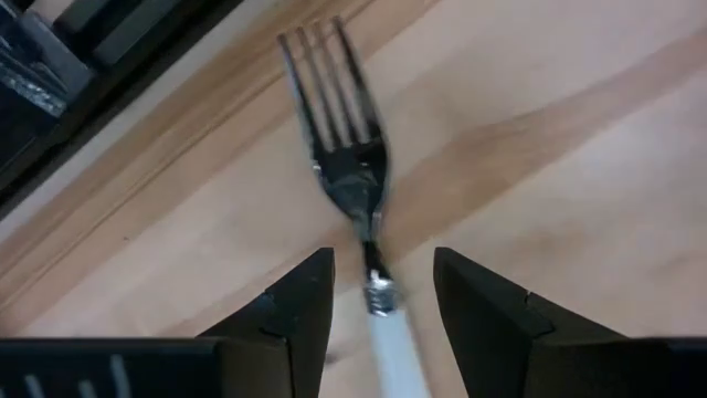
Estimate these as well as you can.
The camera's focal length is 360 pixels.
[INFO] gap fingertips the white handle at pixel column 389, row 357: 1.2 inches
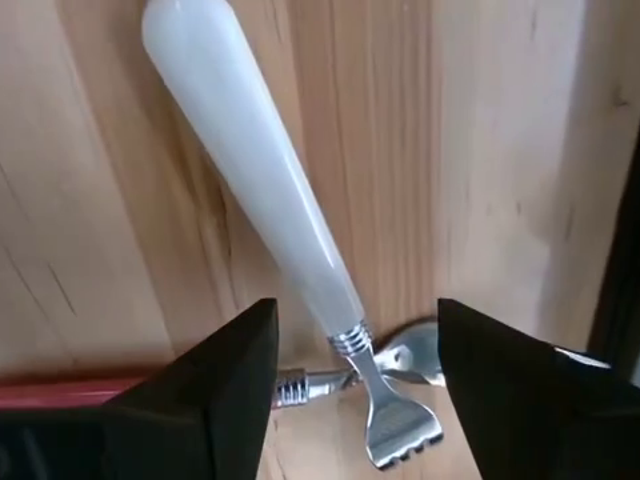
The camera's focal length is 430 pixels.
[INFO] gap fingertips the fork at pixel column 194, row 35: 2.9 inches
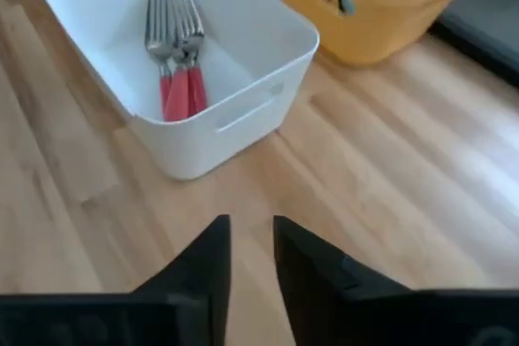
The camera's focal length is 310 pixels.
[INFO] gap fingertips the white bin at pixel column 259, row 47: 8.2 inches
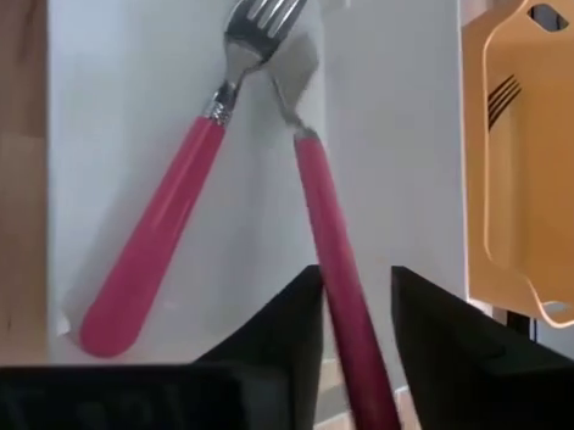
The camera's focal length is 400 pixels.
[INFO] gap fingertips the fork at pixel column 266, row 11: 5.2 inches
